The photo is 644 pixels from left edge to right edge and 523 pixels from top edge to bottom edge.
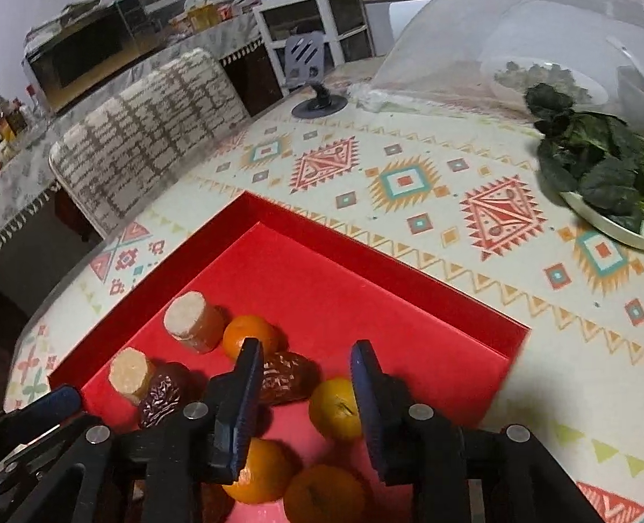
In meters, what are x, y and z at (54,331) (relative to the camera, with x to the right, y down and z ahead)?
(-0.290, 0.077, 0.267)

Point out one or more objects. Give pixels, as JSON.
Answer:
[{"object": "mesh food cover", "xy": [551, 30]}]

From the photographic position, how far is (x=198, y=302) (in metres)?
0.201

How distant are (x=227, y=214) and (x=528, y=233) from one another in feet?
0.782

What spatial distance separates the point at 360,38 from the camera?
1217 millimetres

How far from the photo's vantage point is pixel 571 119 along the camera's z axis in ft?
0.663

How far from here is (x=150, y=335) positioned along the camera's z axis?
0.754 ft

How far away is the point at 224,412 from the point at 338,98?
1.518ft

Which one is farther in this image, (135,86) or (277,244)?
(135,86)

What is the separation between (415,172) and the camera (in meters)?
0.288

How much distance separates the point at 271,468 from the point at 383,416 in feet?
0.281

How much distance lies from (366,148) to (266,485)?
313 millimetres

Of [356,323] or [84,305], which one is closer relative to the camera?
[356,323]

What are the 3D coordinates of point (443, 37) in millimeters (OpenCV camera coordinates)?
(157, -281, 326)

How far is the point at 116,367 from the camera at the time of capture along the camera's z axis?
184 mm

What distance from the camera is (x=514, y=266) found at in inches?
7.85

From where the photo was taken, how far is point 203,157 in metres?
0.419

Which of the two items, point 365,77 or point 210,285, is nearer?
point 210,285
